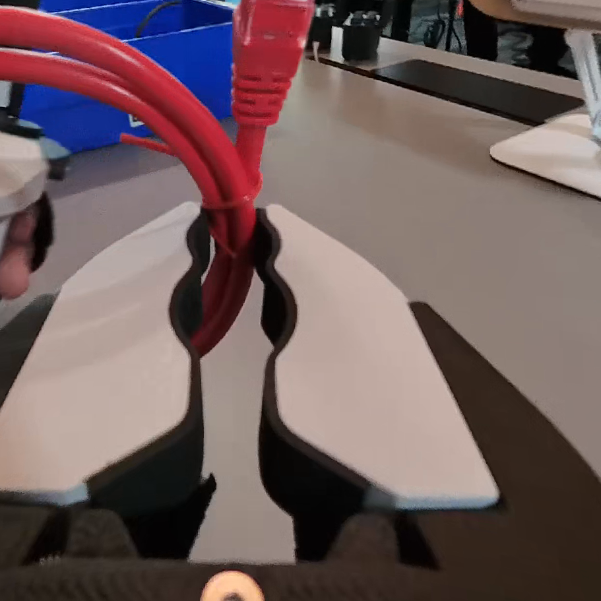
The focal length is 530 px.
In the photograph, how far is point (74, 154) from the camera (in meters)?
0.498

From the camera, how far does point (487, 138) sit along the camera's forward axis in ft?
1.743

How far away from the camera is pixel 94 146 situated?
50.4cm

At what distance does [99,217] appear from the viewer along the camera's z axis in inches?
15.99

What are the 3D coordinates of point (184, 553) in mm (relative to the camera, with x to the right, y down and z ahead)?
(-47, 95, 211)

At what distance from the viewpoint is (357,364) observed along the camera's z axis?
0.087m

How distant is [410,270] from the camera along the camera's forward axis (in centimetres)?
35.9

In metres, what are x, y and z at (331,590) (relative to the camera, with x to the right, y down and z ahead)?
(0.002, 0.028, 0.056)

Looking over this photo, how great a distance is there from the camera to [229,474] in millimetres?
239

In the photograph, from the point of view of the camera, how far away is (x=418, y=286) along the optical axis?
34.6 centimetres

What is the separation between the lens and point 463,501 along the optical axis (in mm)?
71
